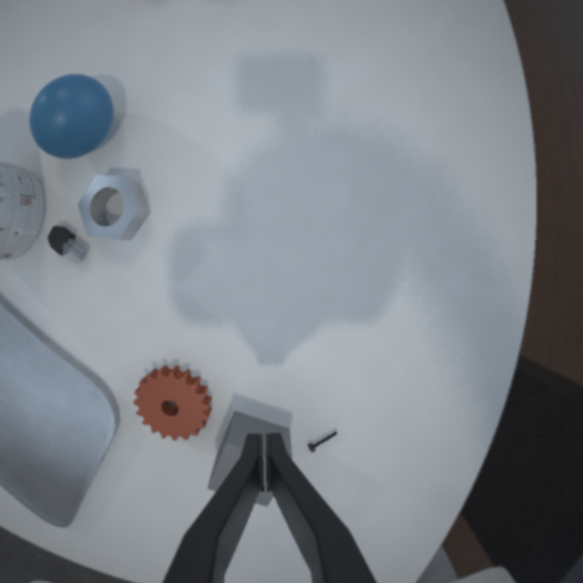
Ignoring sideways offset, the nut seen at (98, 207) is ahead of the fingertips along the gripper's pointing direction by 0.068 m.
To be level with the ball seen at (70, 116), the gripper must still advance 0.028 m.
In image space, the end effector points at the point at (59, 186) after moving up.
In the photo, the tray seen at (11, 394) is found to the left of the gripper.
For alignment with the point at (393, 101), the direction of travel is right.
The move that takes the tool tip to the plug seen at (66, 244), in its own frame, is 0.131 m left, 0.096 m up and 0.068 m forward.
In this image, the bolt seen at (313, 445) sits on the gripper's right.
